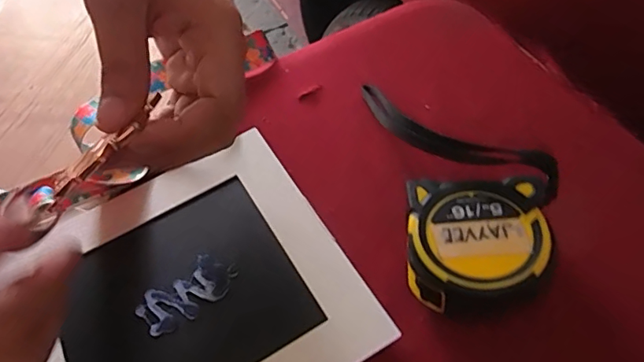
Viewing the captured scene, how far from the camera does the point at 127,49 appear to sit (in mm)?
228

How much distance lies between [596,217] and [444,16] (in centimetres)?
18.6

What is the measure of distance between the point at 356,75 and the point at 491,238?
15.9 cm

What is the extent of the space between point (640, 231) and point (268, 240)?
197mm

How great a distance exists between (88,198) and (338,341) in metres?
0.17

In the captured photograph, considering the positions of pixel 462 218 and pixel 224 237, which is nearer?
pixel 462 218

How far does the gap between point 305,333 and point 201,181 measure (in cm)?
11.0

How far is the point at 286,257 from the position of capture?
265 mm

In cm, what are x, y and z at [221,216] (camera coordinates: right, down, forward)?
(-5.6, 2.0, 28.6)

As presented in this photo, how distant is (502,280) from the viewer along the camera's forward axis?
21.8 centimetres

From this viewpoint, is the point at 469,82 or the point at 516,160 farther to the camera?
the point at 469,82

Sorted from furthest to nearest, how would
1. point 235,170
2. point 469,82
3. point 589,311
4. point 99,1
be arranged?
point 469,82 > point 235,170 > point 589,311 > point 99,1

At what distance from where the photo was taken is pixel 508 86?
1.071 feet

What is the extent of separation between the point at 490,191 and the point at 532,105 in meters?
0.10

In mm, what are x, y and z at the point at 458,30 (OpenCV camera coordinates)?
(99, -109, 369)

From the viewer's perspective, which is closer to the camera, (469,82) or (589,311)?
(589,311)

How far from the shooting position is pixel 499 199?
0.24 meters

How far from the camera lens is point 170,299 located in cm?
25.8

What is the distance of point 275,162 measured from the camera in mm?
300

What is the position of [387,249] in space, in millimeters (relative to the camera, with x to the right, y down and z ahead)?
(34, 36, 266)

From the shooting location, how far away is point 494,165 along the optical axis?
0.816ft

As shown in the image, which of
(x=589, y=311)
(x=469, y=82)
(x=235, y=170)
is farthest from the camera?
(x=469, y=82)

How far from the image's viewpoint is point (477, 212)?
0.24 metres
